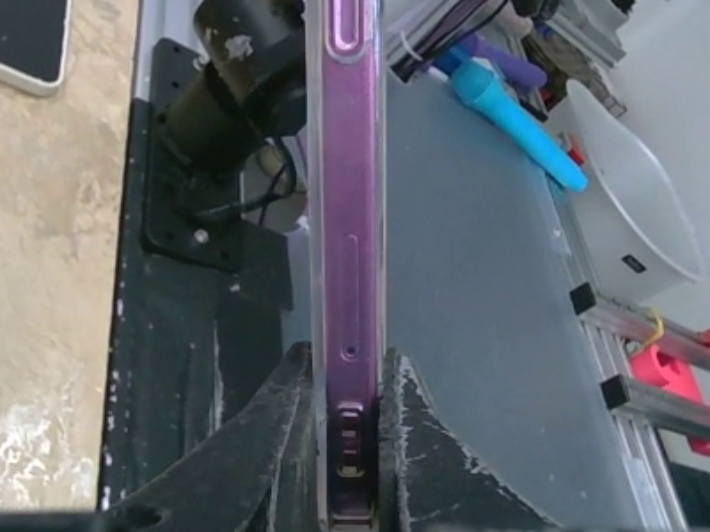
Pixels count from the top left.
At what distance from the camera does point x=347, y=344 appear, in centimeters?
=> It's 11 centimeters away.
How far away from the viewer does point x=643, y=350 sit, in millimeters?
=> About 858 millimeters.
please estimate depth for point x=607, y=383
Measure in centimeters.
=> Roughly 77 centimeters from the viewpoint.
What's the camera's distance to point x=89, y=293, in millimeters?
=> Roughly 439 millimeters from the viewpoint.
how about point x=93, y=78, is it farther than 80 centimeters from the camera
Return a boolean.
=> false
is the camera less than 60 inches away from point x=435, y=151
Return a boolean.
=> true
